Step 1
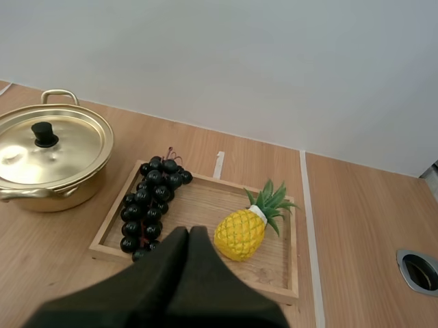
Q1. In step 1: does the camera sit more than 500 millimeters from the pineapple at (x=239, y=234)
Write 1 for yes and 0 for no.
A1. 0

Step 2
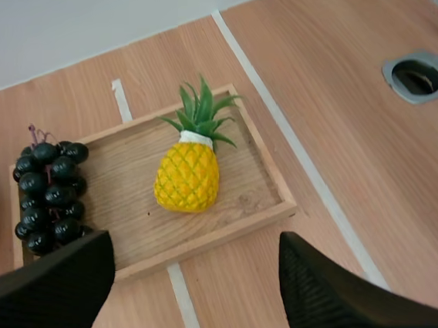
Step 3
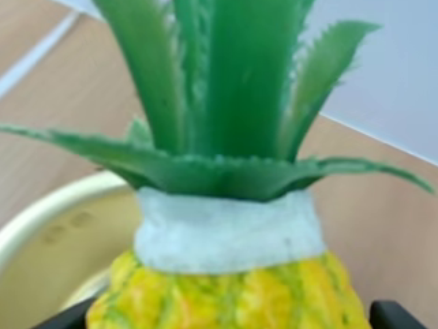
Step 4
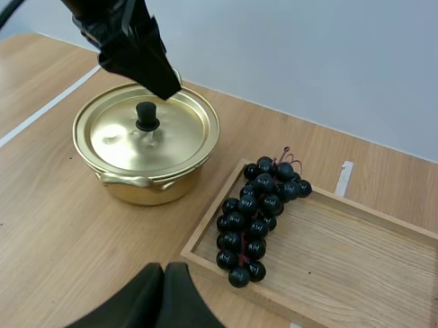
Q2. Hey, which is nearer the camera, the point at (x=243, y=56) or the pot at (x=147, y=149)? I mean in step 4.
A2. the pot at (x=147, y=149)

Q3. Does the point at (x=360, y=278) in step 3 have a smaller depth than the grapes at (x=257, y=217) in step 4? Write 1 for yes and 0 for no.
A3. 1

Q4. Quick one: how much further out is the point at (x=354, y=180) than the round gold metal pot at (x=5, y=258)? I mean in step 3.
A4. approx. 113 millimeters

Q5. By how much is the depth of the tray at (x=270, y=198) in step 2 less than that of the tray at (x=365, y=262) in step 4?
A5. 85 millimeters

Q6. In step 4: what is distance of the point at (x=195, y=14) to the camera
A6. approx. 526 millimeters

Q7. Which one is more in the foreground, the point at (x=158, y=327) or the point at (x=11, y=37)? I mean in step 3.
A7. the point at (x=158, y=327)

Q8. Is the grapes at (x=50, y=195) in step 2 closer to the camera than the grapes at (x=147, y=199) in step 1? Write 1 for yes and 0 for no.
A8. 1

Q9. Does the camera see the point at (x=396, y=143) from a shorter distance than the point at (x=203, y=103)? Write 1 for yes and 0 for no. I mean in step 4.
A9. 0

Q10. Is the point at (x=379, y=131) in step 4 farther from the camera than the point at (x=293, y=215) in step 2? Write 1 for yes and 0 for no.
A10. 1

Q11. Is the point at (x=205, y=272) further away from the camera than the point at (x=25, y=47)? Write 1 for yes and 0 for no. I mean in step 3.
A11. 0

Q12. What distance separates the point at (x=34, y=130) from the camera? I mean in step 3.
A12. approx. 393 millimeters

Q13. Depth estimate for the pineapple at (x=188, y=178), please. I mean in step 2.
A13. approx. 253 millimeters

